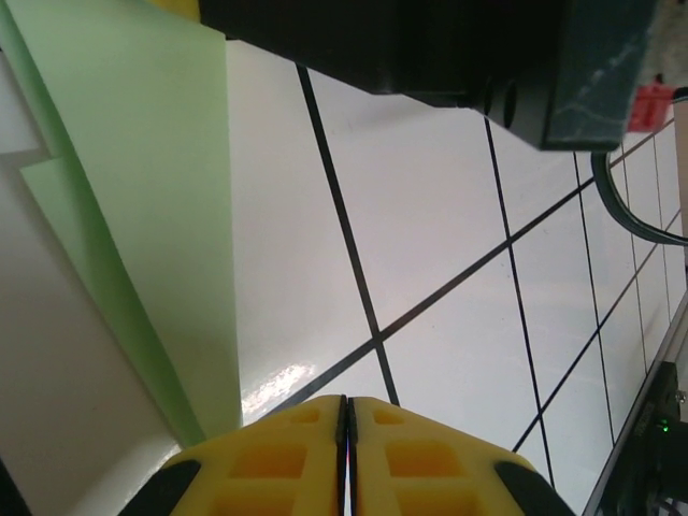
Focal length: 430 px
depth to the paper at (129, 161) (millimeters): 93
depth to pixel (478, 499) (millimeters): 56
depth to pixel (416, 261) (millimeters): 160
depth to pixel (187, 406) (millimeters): 102
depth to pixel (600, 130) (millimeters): 49
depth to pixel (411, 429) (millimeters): 74
